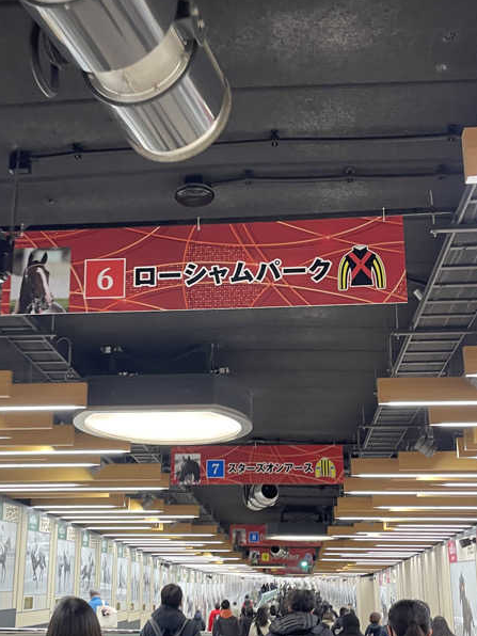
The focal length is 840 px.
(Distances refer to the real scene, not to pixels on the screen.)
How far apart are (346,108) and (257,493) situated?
41.1ft

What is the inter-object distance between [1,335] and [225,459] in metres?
5.41

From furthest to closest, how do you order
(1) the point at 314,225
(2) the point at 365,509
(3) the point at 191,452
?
(2) the point at 365,509 > (3) the point at 191,452 > (1) the point at 314,225

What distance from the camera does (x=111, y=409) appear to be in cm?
797

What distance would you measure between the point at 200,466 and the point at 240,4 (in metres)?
9.10

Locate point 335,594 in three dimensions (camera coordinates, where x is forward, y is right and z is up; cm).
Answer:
(5715, 666, -1902)

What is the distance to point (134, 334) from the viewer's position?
30.5ft

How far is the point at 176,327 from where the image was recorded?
9061 millimetres

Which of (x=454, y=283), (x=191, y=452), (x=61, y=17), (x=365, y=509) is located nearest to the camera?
(x=61, y=17)

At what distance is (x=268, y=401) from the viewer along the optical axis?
12.4m

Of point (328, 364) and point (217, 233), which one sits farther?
point (328, 364)

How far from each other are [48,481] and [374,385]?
5577 millimetres

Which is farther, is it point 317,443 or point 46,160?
point 317,443

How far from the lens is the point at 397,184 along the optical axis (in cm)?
628

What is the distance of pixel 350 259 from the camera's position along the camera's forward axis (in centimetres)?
529

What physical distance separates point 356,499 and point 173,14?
47.4ft

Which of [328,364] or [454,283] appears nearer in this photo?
[454,283]

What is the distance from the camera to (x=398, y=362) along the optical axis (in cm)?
861

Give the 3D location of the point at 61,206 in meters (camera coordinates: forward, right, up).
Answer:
(6.65, -1.41, 0.88)

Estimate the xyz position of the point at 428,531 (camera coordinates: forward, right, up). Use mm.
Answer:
(19827, 4472, -5055)

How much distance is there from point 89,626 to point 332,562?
1246 inches

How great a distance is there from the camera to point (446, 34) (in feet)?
15.4

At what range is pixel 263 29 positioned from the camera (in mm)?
4593
